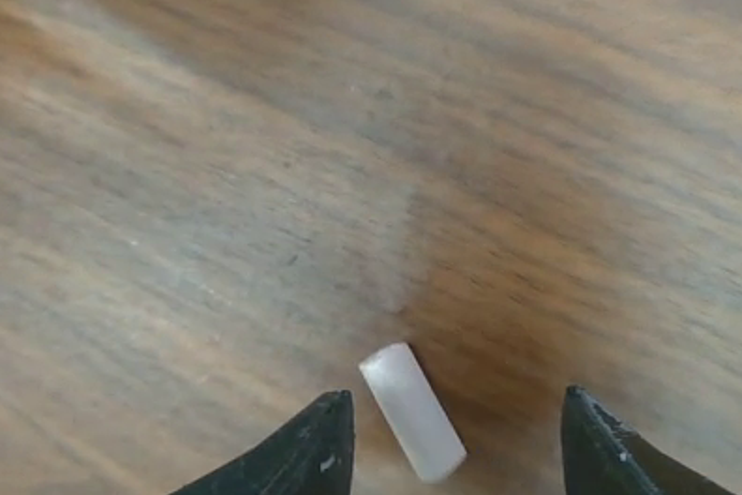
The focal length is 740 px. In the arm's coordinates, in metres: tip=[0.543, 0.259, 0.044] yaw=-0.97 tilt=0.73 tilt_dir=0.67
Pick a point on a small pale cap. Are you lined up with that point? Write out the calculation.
Small pale cap: pixel (398, 383)
Where the gripper would land if lowered straight down: (460, 381)
Error right in the image ≈ -0.014 m
Error up in the image ≈ 0.000 m
Image right, in the arm's axes = (cos(yaw), sin(yaw)) = (cos(-0.97), sin(-0.97)) = (0.565, -0.825)
Image up, in the arm's axes = (-sin(yaw), cos(yaw)) = (0.825, 0.565)
Move = error right × image right + error up × image up = -0.014 × (0.565, -0.825) + 0.000 × (0.825, 0.565) = (-0.008, 0.012) m
Goal = tip + move = (0.543, 0.259) + (-0.008, 0.012) = (0.535, 0.271) m
Length of the move = √((-0.008)² + 0.012²) = 0.014 m
Lined up (within 0.02 m)? 0.014 < 0.02, so yes
